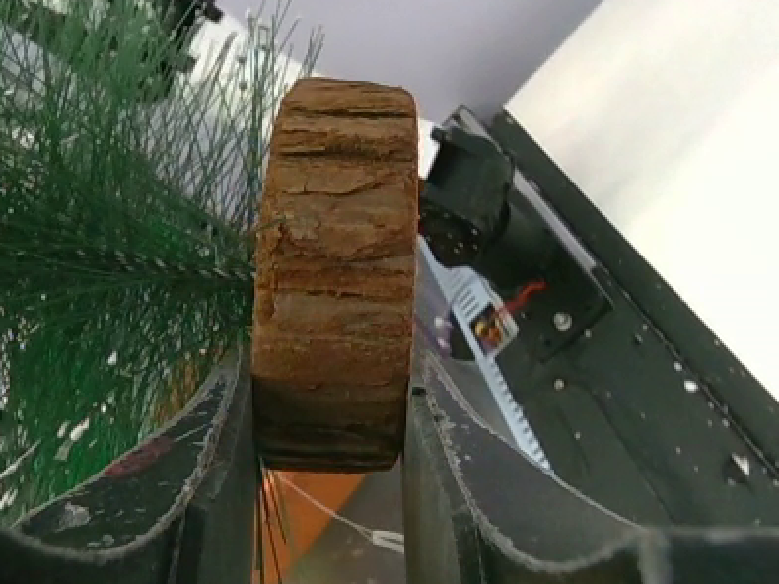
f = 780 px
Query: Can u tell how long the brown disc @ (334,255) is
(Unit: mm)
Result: Around 68 mm, longest side.
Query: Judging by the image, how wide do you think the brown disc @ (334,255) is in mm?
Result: About 25 mm, judging by the image.
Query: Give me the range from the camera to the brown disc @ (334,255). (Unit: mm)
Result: 123 mm from the camera.
